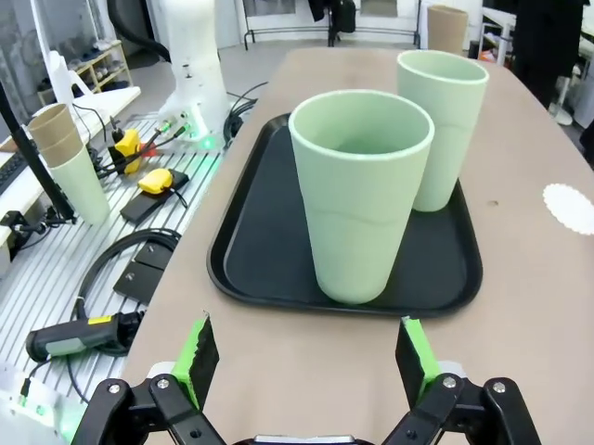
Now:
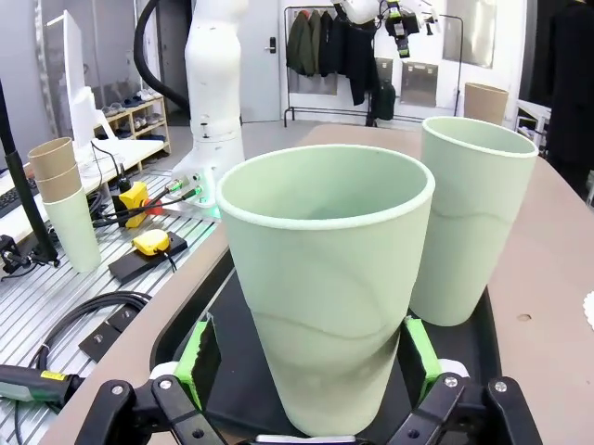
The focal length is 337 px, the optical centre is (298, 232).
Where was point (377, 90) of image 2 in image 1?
[336, 5]
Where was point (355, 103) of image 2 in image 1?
[316, 19]
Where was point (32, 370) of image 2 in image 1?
[75, 322]
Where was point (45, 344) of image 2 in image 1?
[79, 296]
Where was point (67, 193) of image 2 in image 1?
[70, 155]
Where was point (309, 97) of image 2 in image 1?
[268, 19]
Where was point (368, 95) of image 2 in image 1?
[327, 11]
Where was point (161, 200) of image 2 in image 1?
[155, 142]
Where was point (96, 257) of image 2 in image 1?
[105, 206]
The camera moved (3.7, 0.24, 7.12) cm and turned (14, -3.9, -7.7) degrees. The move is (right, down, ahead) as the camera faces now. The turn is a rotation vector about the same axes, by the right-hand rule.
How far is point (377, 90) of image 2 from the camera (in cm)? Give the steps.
Match in image 1: (336, 5)
Lens distortion: too large to triangulate
Depth by eye ≈ 343.5 cm
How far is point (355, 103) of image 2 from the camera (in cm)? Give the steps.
Match in image 1: (316, 19)
Lens distortion: too large to triangulate
Depth by eye ≈ 357.0 cm
